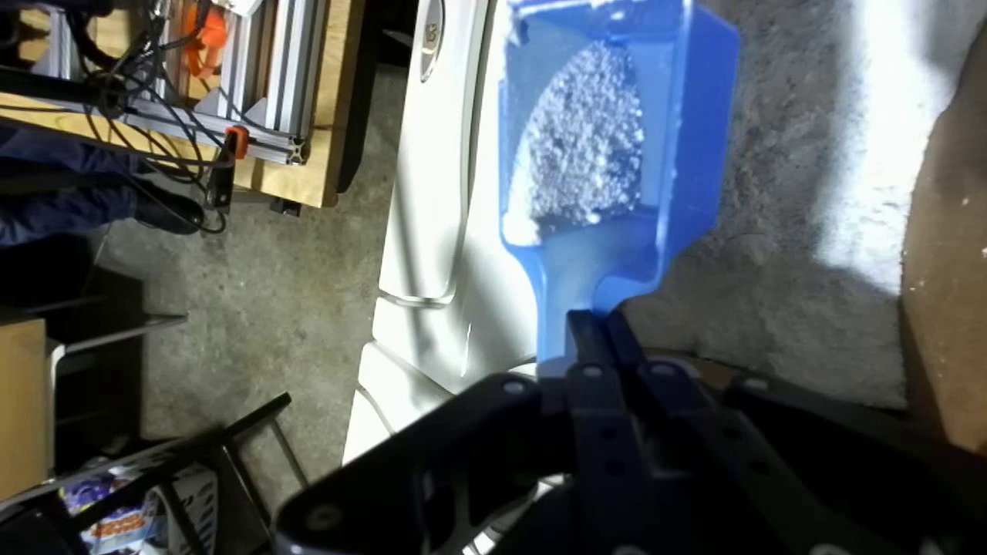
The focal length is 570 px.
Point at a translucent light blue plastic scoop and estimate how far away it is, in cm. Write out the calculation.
Position in the image: (618, 66)
Edges: (500, 187), (719, 187)
Size in the image = 719 - 500 = 219 px
Actual size ≈ 6.6 cm
Depth = focal length * actual size / size in the image = 570 * 6.6 / 219 = 17.2 cm
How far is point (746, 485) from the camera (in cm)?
8.5
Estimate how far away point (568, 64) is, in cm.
16.7
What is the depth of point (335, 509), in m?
0.086
